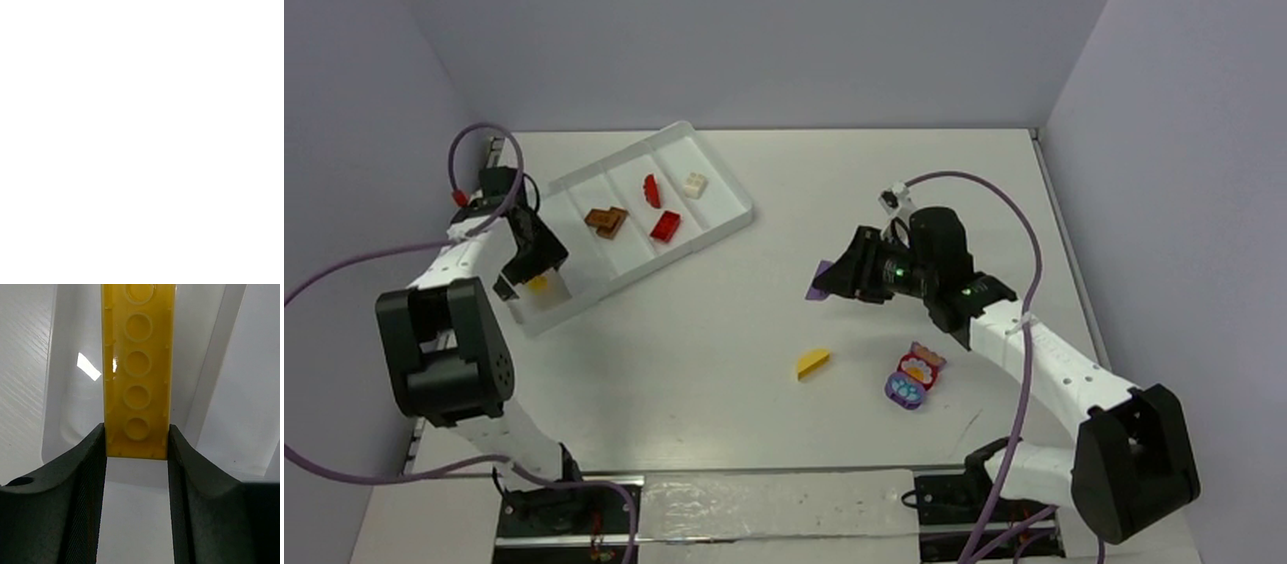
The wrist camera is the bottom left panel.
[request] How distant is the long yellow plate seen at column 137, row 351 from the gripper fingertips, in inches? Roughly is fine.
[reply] I estimate 2 inches.
